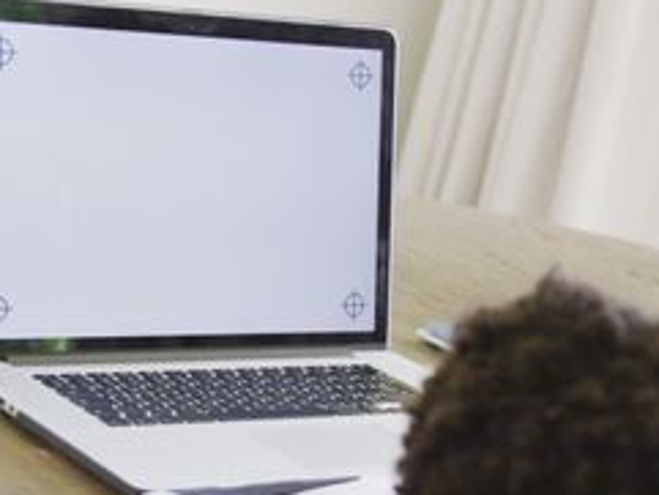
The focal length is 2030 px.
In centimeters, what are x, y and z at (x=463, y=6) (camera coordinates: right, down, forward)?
(24, -44, 367)

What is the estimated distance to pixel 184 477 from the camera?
113cm

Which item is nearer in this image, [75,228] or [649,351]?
[649,351]

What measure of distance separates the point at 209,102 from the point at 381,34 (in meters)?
0.14

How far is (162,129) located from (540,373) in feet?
2.64

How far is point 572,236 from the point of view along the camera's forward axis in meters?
2.03

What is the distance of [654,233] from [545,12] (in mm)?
445

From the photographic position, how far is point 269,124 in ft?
4.58

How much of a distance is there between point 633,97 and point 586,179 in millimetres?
160

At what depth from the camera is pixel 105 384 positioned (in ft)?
4.18

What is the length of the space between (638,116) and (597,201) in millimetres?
160

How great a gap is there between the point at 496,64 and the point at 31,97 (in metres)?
2.36

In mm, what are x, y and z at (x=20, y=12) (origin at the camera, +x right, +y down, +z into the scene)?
(-196, -149, 1304)

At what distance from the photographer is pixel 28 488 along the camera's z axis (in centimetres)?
111

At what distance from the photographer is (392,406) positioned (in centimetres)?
131

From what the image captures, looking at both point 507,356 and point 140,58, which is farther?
point 140,58

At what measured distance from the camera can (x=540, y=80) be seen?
3517mm

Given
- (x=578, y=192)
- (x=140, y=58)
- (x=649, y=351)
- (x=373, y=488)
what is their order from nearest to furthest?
(x=649, y=351)
(x=373, y=488)
(x=140, y=58)
(x=578, y=192)

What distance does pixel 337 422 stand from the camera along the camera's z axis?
1259mm

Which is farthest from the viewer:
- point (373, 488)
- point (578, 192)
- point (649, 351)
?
point (578, 192)

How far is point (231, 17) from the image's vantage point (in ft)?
4.55

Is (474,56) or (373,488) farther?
(474,56)

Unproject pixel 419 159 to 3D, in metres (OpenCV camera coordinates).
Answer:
(0.17, -0.16, 3.74)
